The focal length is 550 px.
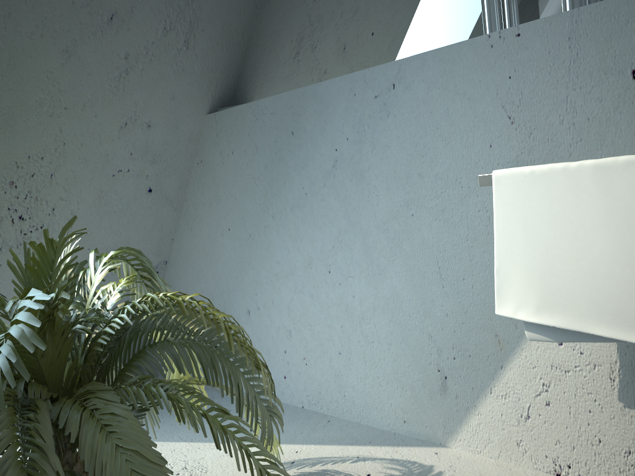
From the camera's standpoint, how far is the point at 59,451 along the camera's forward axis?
126 cm

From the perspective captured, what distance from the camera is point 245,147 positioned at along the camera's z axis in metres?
2.18

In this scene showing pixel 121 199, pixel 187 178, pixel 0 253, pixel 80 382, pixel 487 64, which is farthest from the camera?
pixel 187 178

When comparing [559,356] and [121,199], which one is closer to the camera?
[559,356]

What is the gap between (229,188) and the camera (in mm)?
2292

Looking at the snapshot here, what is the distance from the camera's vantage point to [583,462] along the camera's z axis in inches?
58.2

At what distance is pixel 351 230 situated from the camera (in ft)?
6.19

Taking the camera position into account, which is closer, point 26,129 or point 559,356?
point 559,356

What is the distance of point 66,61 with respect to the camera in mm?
1772

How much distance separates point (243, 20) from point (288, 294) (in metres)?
1.09

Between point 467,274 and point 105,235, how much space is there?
152 cm

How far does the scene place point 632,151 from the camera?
128 cm

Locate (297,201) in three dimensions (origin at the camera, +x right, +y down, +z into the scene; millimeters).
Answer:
(-75, -134, 2037)

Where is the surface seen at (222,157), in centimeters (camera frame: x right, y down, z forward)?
(-39, -34, 228)

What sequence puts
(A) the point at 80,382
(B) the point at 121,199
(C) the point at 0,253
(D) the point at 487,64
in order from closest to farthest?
(A) the point at 80,382, (D) the point at 487,64, (C) the point at 0,253, (B) the point at 121,199

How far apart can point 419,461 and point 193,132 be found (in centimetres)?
154

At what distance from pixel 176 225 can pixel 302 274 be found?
81cm

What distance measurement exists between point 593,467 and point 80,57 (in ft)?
6.42

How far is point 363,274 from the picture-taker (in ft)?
6.18

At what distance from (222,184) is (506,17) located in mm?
1275

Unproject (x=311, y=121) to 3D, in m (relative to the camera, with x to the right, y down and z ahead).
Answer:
(-0.02, -0.41, 1.92)

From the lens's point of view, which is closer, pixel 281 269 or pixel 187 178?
pixel 281 269

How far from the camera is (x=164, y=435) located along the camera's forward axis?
2126 millimetres
